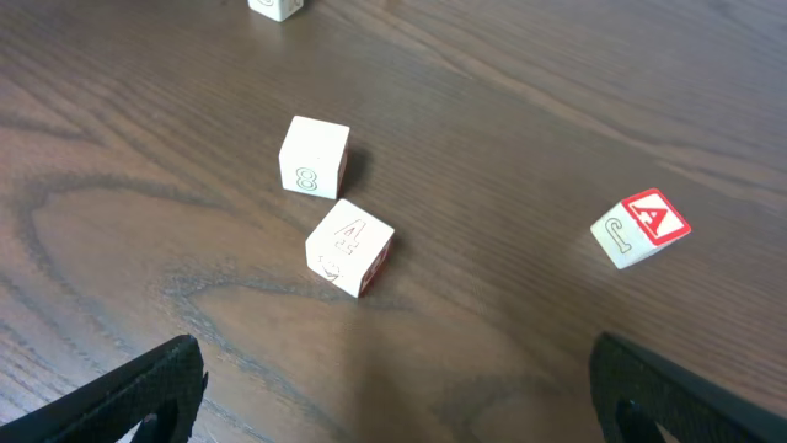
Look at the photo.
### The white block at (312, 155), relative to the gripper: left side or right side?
Easy: left.

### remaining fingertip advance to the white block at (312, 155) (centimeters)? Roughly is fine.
It's 12 cm.

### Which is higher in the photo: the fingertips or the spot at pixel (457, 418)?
In the photo, the fingertips appear higher than the spot at pixel (457, 418).

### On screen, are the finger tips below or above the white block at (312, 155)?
In the picture, the finger tips are below the white block at (312, 155).

